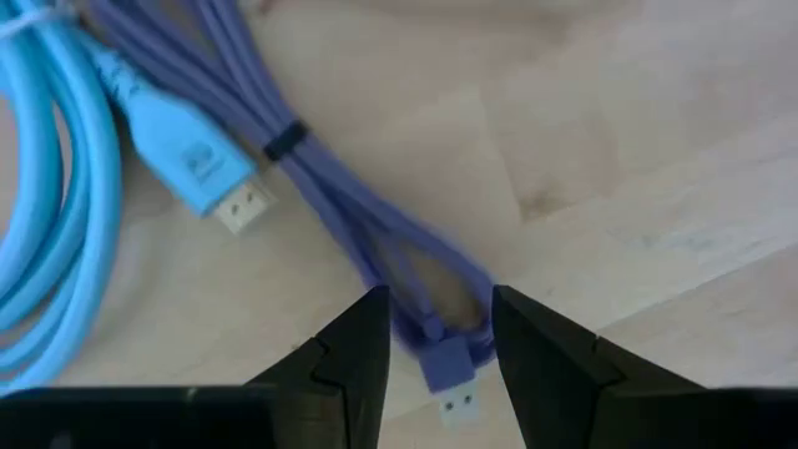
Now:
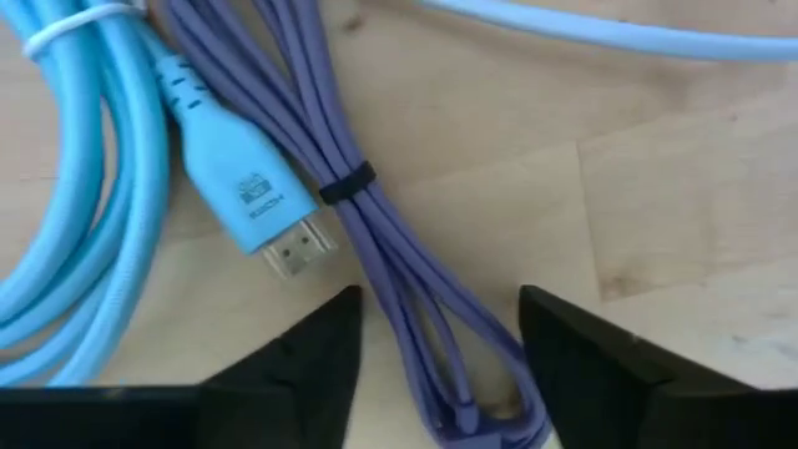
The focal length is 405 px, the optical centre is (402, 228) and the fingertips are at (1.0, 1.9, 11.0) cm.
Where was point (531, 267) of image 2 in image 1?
[463, 200]
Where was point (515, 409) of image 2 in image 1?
[477, 319]
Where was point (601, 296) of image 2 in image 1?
[523, 218]
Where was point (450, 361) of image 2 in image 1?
[410, 283]
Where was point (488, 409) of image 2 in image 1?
[453, 325]
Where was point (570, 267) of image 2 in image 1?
[492, 196]
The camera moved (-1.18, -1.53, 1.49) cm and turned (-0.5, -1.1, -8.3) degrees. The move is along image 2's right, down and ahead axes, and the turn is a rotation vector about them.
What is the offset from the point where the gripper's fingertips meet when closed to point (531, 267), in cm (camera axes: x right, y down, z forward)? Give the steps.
Match in image 1: (463, 200)
Lens distortion: small
With the camera's turn undone = (463, 200) rotated by (0.5, 1.1, 8.3) degrees = (475, 206)
Disparity in y = 206 - 267 = -61 px
Pixels from centre = 206 - 228 = -22 px
Depth = (focal length · move down - pixels from centre · move ahead) / disparity = (405 · (-1.53) - (-22) · 1.49) / (-61) = (-619.65 - (-32.78)) / (-61) = -586.87 / (-61) = 9.6 cm
Right of the camera = (x - centre x) · depth / focal length = (531 - 402) · 9.6 / 405 = 3.1 cm
Down from the camera = (y - centre y) · depth / focal length = (267 - 228) · 9.6 / 405 = 0.9 cm
Offset = (right, down, depth) - fingertips = (3.1, 0.9, 9.6) - (1.0, 1.9, 11.0) = (2.1, -1.0, -1.4) cm
If I closed now, would that point be between the fingertips? maybe
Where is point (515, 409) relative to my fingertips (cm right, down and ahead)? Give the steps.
Match in image 1: (477, 319)
Lens distortion: small
With the camera's turn undone = (477, 319) rotated by (0.5, 1.1, 8.3) degrees = (471, 326)
Disparity in y = 326 - 409 = -83 px
Pixels from centre = 326 - 228 = 98 px
Depth = (focal length · move down - pixels from centre · move ahead) / disparity = (405 · (-1.53) - 98 · 1.49) / (-83) = (-619.65 - 146.02) / (-83) = -765.67 / (-83) = 9.2 cm
Right of the camera = (x - centre x) · depth / focal length = (515 - 402) · 9.2 / 405 = 2.6 cm
Down from the camera = (y - centre y) · depth / focal length = (409 - 228) · 9.2 / 405 = 4.1 cm
Offset = (right, down, depth) - fingertips = (2.6, 4.1, 9.2) - (1.0, 1.9, 11.0) = (1.6, 2.2, -1.8) cm
If I closed now, would that point be between the fingertips? maybe
